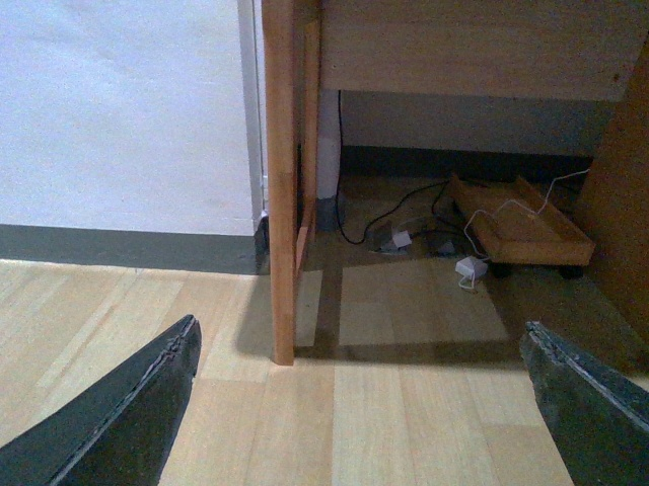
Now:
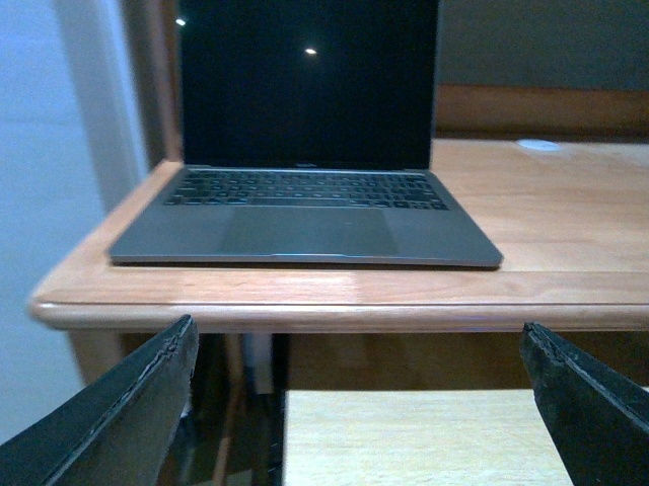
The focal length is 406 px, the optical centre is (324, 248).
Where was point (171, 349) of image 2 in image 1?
on the gripper
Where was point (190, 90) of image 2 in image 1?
out of view
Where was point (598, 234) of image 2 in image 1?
out of view
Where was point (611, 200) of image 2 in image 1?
out of view
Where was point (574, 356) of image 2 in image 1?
on the gripper
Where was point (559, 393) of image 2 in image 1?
on the gripper
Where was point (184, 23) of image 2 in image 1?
out of view
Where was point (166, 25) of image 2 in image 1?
out of view
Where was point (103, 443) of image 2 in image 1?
on the gripper
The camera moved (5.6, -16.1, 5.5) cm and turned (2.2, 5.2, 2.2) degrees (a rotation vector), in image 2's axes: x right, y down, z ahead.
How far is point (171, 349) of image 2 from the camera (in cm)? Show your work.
In image 1: it moves with the camera, so can't triangulate
Estimated depth ≈ 8.4 cm
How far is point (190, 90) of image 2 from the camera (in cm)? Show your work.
In image 1: out of view, so can't triangulate
Estimated depth ≈ 46.8 cm
